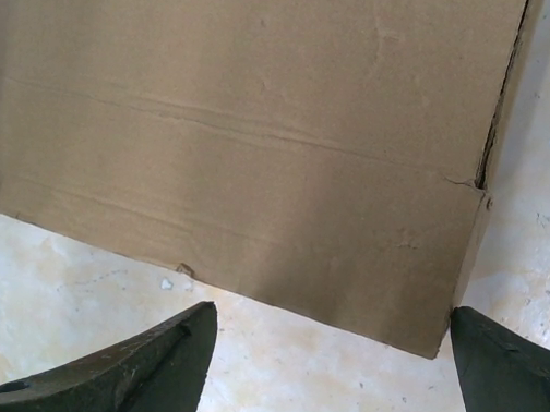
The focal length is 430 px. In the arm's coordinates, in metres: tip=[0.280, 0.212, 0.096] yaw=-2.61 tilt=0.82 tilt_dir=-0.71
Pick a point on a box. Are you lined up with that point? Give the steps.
Box: pixel (285, 149)
Spot straight below the gripper: (333, 314)
Gap right in the image ≈ -0.020 m
Gap up in the image ≈ 0.059 m
Image right, in the arm's axes = (cos(yaw), sin(yaw)) = (cos(-2.61), sin(-2.61)) = (-0.862, -0.507)
Image up, in the arm's axes = (-sin(yaw), cos(yaw)) = (0.507, -0.862)
Move = gap right × image right + gap up × image up = -0.020 × (-0.862, -0.507) + 0.059 × (0.507, -0.862) = (0.047, -0.041) m
Target = tip + move = (0.280, 0.212) + (0.047, -0.041) = (0.327, 0.171) m
Length of the move = √(0.047² + (-0.041)²) = 0.062 m
Lined up (within 0.02 m)? 0.062 ≥ 0.02, so no
